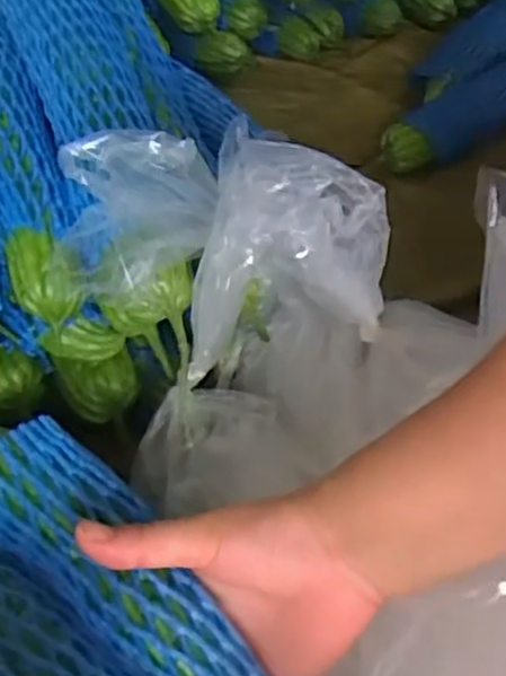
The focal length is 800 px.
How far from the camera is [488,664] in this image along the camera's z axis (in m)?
0.315

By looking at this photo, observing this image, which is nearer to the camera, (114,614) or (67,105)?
(114,614)

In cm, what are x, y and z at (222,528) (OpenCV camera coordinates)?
(-1.3, 8.2, 34.9)

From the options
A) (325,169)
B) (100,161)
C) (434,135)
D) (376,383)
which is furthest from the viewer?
(434,135)

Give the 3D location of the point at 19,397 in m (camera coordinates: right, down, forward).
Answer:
(-0.134, 0.034, 0.464)

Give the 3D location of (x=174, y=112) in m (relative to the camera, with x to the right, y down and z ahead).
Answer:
(-0.050, -0.144, 0.509)

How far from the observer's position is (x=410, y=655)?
342mm

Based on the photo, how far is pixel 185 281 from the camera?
42.3 cm

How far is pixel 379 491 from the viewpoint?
1.083 feet

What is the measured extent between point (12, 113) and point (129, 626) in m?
0.294

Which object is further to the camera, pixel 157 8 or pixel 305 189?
pixel 157 8

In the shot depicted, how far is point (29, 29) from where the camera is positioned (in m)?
0.487

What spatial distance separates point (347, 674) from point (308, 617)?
0.039 m

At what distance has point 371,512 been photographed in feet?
1.088

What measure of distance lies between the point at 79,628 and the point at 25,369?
0.169m

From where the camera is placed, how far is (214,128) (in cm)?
55.8

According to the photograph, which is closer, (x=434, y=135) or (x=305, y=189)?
(x=305, y=189)

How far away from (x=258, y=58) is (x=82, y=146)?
419mm

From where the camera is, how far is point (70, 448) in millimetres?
386

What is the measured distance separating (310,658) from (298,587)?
0.121ft

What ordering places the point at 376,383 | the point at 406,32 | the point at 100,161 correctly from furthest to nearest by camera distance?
the point at 406,32, the point at 376,383, the point at 100,161

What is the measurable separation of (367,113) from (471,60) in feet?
0.342

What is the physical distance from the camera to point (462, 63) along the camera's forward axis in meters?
0.711
